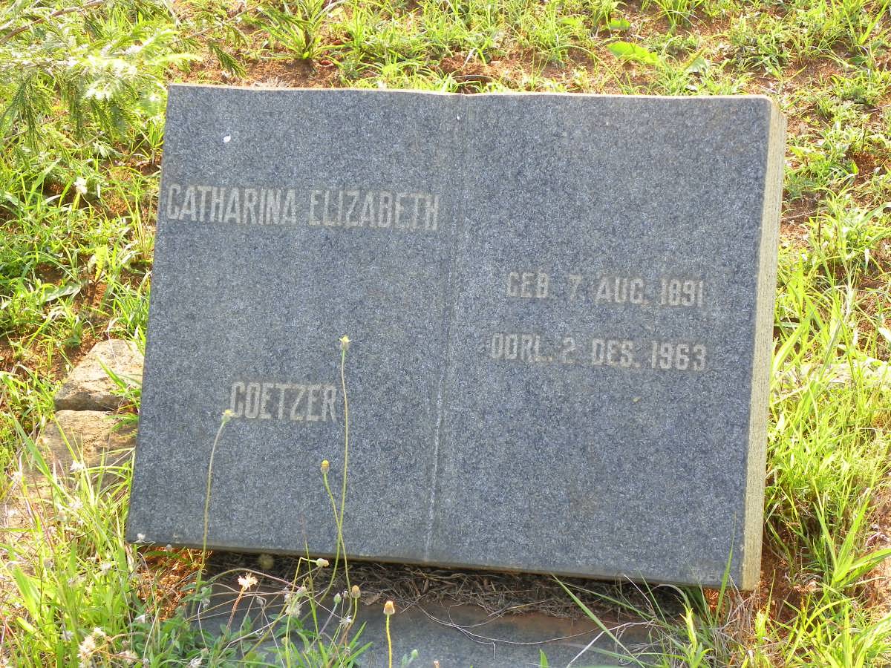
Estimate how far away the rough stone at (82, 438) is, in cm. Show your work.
Edge pixels: (41, 445), (135, 427)
True size ≈ 10.5 cm
Size in pixels = √((135 - 41)² + (445 - 427)²) = 96 px
Focal length ≈ 2060 px
Distance from the camera = focal length · true size / size in pixels = 2060 · 10.5 / 96 = 225.3 cm
